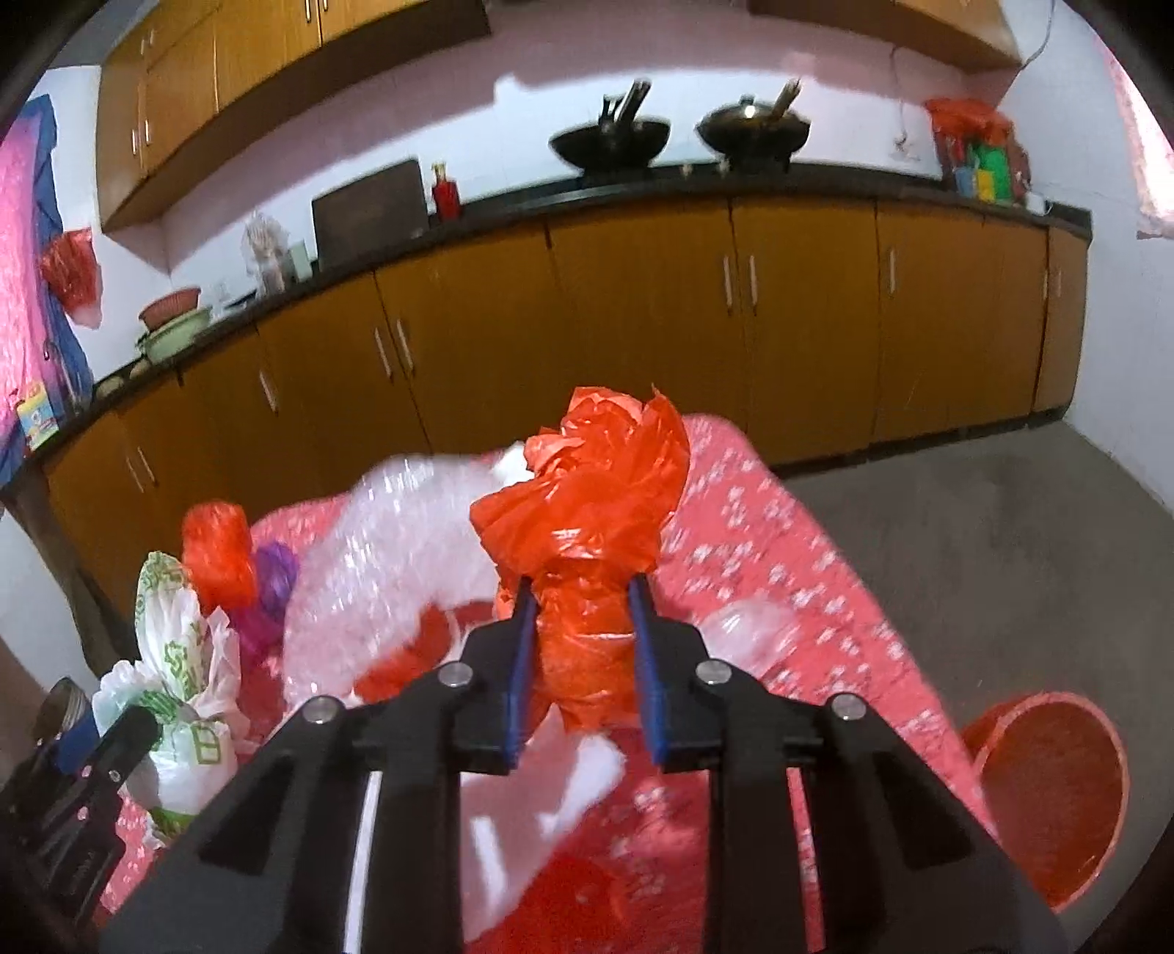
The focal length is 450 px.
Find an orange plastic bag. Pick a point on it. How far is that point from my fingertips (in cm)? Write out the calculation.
Where the fingertips would meet: at (587, 603), depth ≈ 12.9 cm
Orange plastic bag: at (588, 507), depth ≈ 11.9 cm
Forward = object depth − fingertip depth = 11.9 − 12.9 = -1.0 cm
Right of the fingertips ≈ 0.0 cm
Down from the fingertips ≈ -2.9 cm
Distance = √(forward² + right² + down²) = √((-1.0)² + 0.0² + (-2.9)²) = 3.1 cm
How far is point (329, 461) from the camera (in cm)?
106.3
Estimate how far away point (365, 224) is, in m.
1.18
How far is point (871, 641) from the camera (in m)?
0.19
